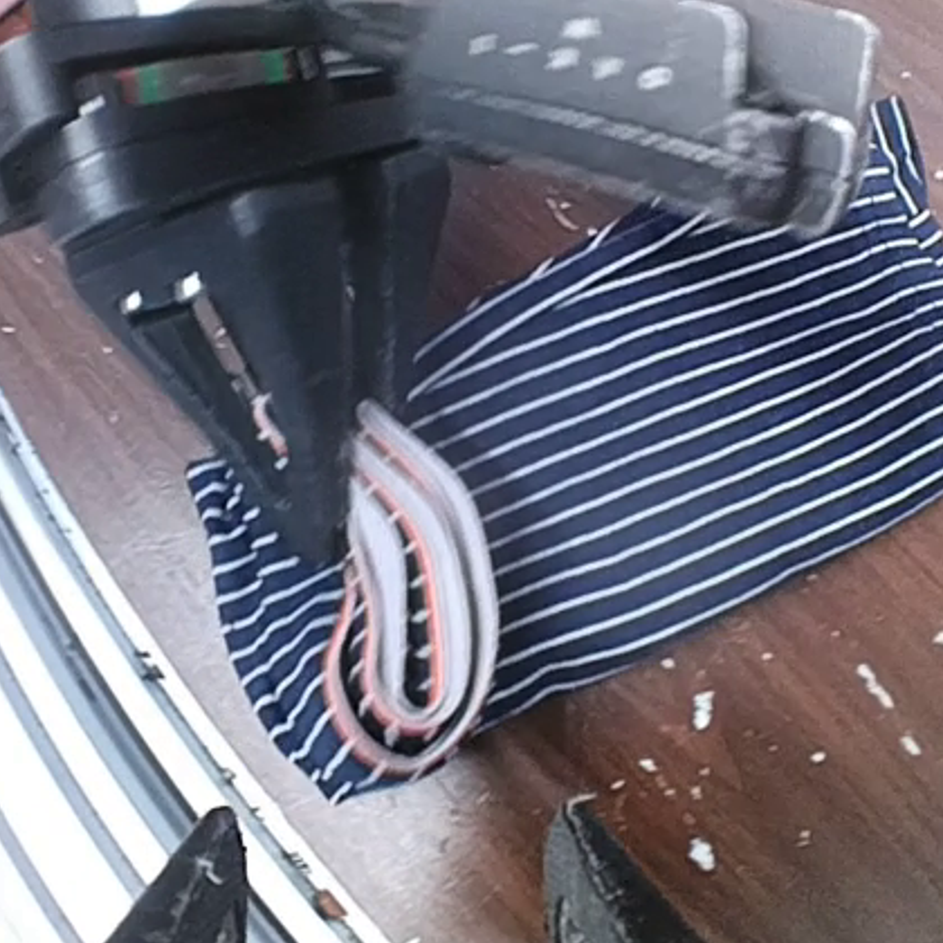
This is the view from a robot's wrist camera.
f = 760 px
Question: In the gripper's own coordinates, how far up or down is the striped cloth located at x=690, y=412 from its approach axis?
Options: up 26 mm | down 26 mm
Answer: up 26 mm

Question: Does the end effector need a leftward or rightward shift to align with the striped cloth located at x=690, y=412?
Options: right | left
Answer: right

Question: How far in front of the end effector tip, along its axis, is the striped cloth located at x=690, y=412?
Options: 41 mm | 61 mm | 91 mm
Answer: 91 mm

